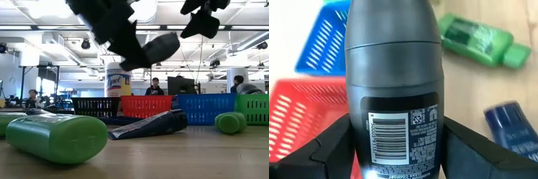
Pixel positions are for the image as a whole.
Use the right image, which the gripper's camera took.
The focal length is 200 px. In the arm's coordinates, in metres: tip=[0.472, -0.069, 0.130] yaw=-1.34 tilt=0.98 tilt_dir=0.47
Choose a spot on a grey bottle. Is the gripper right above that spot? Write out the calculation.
Grey bottle: at (393, 80)
Spot straight below the gripper: (395, 122)
Offset right in the image ≈ 0.011 m
Offset up in the image ≈ -0.002 m
Image right, in the arm's axes = (cos(yaw), sin(yaw)) = (cos(-1.34), sin(-1.34)) = (0.229, -0.973)
Image up, in the arm's axes = (-sin(yaw), cos(yaw)) = (0.973, 0.229)
Move = offset right · image right + offset up · image up = 0.011 · (0.229, -0.973) + (-0.002) · (0.973, 0.229) = (0.001, -0.011) m
New position = tip + move = (0.472, -0.069) + (0.001, -0.011) = (0.473, -0.080) m
Distance to move = √(0.001² + (-0.011)²) = 0.011 m
Lined up (within 0.02 m)? 0.011 < 0.02, so yes
